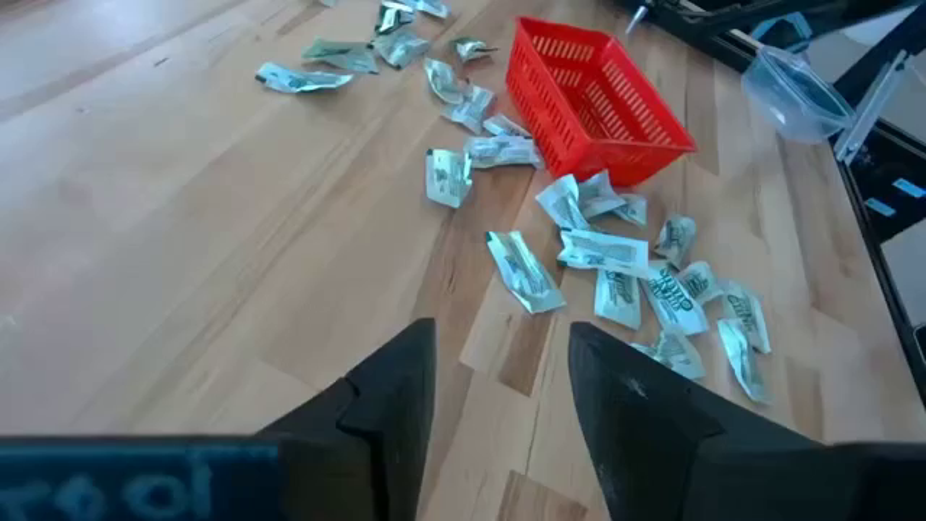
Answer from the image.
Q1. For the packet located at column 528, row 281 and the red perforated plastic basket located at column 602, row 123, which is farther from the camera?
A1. The red perforated plastic basket.

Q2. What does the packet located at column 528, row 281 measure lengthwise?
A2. 63 millimetres.

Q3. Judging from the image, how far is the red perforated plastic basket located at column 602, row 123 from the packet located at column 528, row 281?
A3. 218 millimetres.

